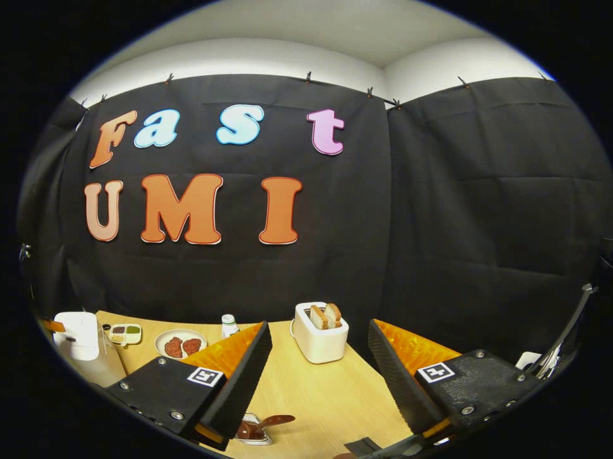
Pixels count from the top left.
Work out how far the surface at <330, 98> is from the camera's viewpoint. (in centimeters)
78.6 cm from the camera.
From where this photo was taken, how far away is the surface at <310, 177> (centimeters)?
About 79.7 cm.
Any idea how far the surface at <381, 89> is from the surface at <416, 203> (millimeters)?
roughly 1028 mm
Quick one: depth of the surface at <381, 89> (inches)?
The camera is 41.3 in from the surface at <381, 89>.
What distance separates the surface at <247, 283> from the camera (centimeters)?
I'd say 76.7 cm.
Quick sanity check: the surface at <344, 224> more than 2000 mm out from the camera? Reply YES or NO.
NO
